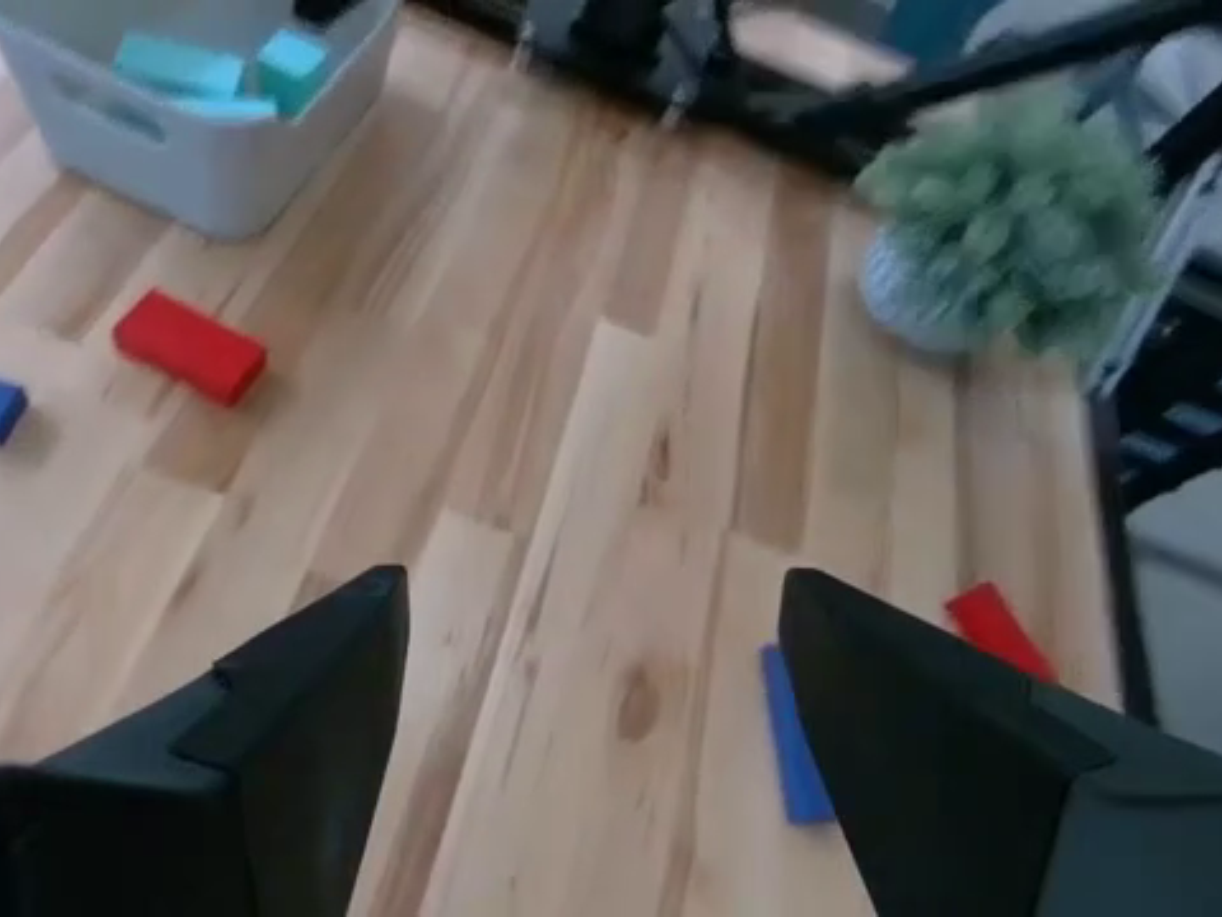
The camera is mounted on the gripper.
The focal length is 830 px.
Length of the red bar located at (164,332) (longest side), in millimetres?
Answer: 64 mm
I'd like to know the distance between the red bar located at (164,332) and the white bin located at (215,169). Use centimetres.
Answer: 8.0 cm
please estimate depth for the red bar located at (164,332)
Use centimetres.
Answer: 37.0 cm
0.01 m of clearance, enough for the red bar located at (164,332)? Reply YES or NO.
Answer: NO
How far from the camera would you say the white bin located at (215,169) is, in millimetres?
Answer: 380 mm
